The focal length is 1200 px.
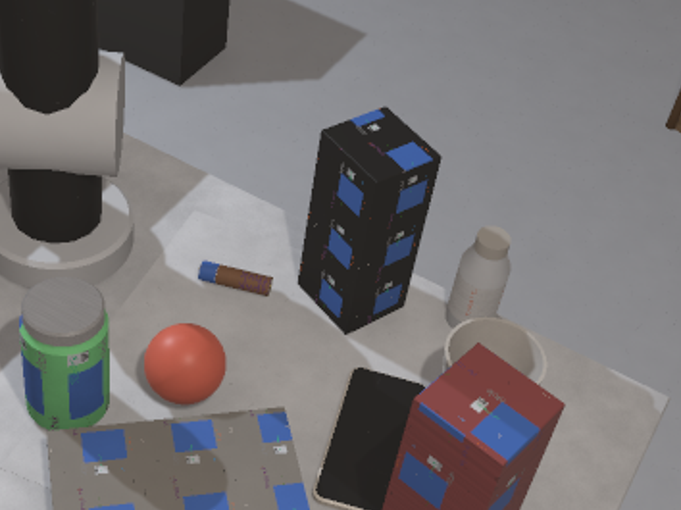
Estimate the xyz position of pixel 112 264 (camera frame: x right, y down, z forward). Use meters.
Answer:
(-0.202, 0.009, 1.073)

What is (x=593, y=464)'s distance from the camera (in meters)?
1.00

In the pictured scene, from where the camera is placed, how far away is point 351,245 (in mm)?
1009

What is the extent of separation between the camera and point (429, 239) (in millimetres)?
2099

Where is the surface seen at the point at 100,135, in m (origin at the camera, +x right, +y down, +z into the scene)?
(-0.190, -0.094, 0.964)

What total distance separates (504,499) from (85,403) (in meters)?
0.34

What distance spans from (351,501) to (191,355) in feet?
0.56

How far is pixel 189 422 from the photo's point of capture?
94.7 cm

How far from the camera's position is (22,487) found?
91.7cm

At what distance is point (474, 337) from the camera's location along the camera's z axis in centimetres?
98.5

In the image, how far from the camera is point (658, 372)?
76.61 inches

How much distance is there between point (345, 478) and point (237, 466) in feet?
0.29

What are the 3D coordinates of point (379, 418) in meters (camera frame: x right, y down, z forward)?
(0.033, 0.137, 0.999)

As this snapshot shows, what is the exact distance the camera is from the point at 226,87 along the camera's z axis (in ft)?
7.63

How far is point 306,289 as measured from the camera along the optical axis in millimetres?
1098
